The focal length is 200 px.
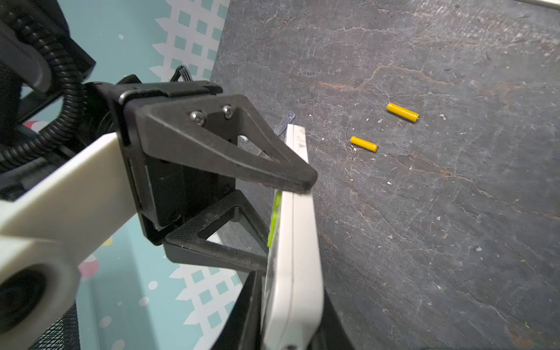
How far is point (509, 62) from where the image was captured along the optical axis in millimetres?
208

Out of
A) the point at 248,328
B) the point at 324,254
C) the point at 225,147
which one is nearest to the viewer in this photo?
the point at 248,328

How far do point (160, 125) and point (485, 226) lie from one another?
13.04 inches

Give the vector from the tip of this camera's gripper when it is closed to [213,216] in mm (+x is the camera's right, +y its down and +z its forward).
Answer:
(-50, -19, 47)

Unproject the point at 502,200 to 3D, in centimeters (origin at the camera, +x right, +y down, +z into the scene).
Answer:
(24.3, 3.3, 21.7)

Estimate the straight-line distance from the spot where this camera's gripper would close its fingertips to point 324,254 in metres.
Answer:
0.31

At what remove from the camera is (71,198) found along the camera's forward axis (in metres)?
0.09

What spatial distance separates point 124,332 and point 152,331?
0.05m

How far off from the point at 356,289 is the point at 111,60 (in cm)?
75.6

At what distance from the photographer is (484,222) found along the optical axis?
0.23 m

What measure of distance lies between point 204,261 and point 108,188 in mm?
65

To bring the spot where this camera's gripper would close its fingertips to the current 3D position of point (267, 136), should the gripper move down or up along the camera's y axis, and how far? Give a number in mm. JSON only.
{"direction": "up", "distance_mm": 68}

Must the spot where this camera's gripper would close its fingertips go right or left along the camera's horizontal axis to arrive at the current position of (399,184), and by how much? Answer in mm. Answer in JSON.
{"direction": "right", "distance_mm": 169}

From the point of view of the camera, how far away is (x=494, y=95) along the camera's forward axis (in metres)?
0.22

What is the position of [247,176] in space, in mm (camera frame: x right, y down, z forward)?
(-16, 3, 87)

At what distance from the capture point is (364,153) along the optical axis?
1.039 feet

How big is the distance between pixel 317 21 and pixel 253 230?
0.38 m

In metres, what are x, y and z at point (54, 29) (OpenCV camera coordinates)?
(-0.130, -0.074, 0.110)

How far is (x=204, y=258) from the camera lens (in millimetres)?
120

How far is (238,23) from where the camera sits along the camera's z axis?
0.52 metres

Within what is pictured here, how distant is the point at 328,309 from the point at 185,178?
103mm

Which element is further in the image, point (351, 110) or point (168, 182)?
point (351, 110)

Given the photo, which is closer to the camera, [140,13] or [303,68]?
[303,68]

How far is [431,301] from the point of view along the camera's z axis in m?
0.27

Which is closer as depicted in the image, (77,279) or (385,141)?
(77,279)

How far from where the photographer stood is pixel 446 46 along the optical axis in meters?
0.24

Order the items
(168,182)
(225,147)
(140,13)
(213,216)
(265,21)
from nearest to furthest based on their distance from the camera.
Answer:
(225,147) < (168,182) < (213,216) < (265,21) < (140,13)
